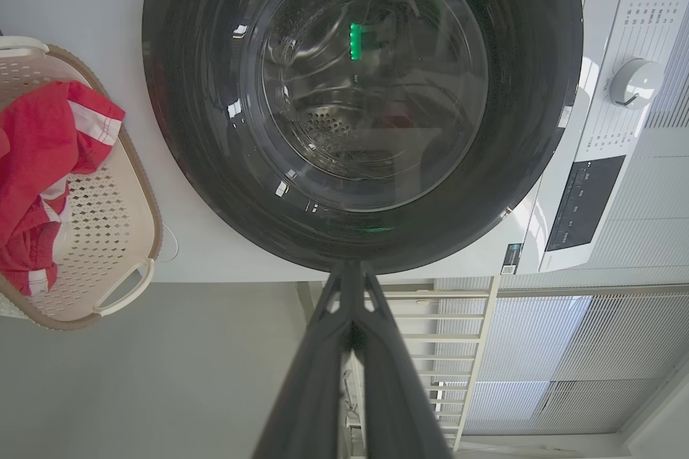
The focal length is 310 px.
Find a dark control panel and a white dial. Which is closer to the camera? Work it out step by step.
Dark control panel: at (584, 200), depth ~ 47.7 cm
White dial: at (633, 82), depth ~ 36.4 cm
Comparison: 36.4 < 47.7
Closer to the camera: white dial
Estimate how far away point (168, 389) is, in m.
0.70
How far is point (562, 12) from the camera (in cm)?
29.0
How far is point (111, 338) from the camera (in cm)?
55.6
